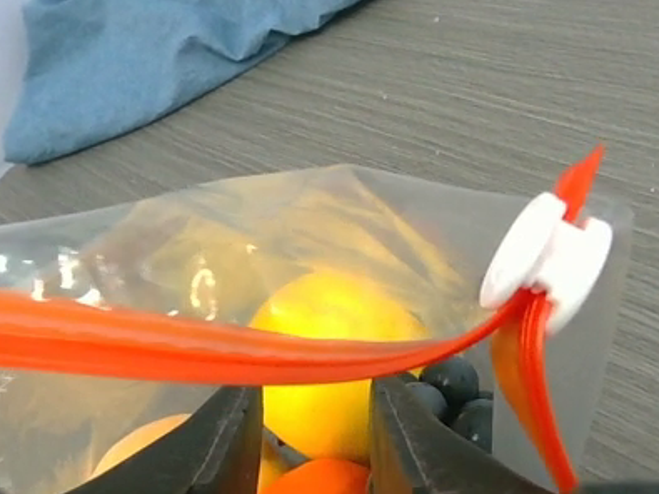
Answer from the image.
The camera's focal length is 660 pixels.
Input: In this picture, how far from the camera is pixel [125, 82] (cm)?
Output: 51.6 centimeters
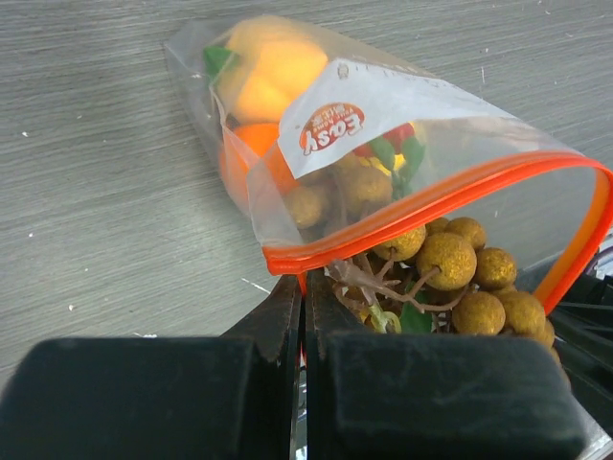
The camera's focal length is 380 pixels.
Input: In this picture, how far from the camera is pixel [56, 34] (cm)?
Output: 25.0 centimeters
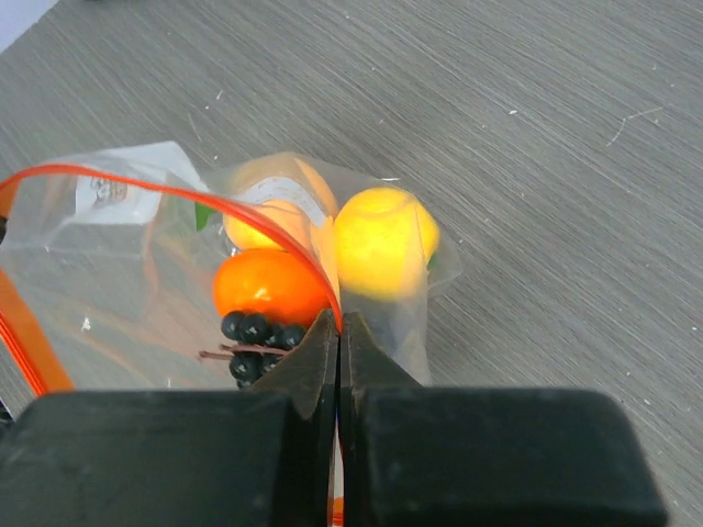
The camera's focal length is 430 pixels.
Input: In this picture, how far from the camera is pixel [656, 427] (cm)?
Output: 29.6 centimeters
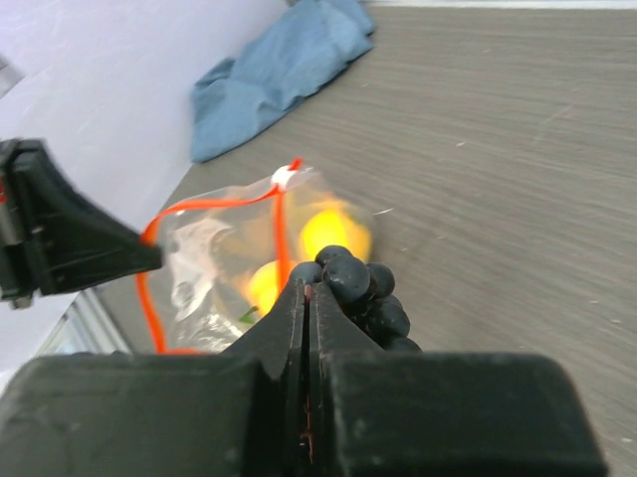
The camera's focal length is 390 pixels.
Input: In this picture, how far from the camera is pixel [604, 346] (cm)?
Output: 32.0 centimeters
